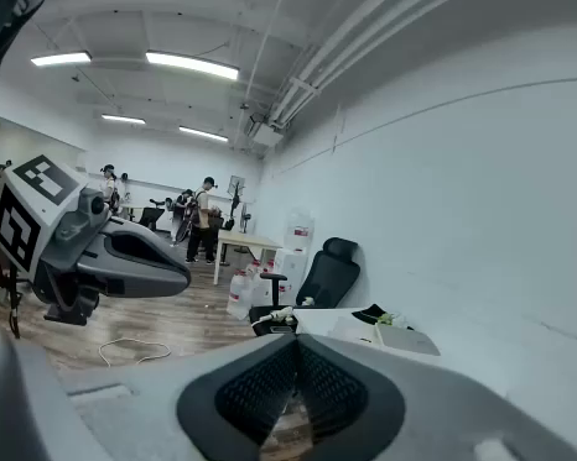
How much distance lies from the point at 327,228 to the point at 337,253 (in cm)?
41.5

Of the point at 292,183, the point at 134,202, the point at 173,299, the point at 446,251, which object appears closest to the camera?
the point at 446,251

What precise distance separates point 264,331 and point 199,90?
4088 millimetres

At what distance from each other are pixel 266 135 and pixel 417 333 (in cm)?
392.3

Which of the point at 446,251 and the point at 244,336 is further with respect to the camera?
the point at 244,336

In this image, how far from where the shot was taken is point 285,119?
3060 mm

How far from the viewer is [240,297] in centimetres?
209.4

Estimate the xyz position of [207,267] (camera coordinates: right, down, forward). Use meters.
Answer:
(-1.521, 0.675, 3.319)

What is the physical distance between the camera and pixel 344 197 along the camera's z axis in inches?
64.89

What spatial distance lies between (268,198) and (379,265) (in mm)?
3184

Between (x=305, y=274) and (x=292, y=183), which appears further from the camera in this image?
(x=292, y=183)

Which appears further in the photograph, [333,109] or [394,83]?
[333,109]

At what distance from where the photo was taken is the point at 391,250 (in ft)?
3.589

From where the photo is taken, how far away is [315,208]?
6.952ft

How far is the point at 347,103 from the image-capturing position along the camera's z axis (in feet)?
6.017

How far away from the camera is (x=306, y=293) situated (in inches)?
62.41

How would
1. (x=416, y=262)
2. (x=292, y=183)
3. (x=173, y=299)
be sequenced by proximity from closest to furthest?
1. (x=416, y=262)
2. (x=173, y=299)
3. (x=292, y=183)

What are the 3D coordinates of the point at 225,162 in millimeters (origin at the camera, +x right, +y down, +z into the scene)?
(-1664, -1812, 4762)

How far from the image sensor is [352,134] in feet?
5.492

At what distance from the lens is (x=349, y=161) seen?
1.664m

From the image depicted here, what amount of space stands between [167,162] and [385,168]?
5.142m

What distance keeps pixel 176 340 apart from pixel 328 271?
1.479m

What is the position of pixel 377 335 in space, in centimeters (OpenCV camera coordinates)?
(41.8, 50.1, 74.8)
